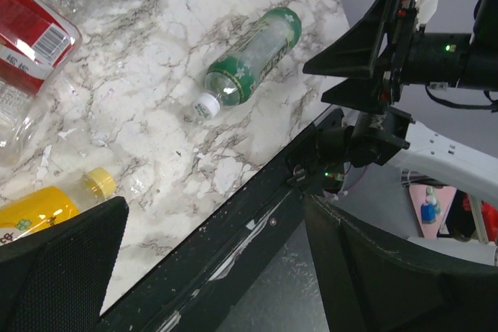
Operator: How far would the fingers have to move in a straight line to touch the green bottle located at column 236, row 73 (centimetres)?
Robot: 25.8
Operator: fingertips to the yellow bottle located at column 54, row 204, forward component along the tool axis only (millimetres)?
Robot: 58
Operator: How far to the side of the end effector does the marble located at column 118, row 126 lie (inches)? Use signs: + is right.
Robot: -4.5
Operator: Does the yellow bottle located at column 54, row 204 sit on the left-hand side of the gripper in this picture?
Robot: Yes
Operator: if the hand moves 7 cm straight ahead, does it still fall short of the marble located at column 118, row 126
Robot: Yes
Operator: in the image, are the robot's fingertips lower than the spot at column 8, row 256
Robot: No
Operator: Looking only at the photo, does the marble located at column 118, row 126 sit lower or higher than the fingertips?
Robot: Higher
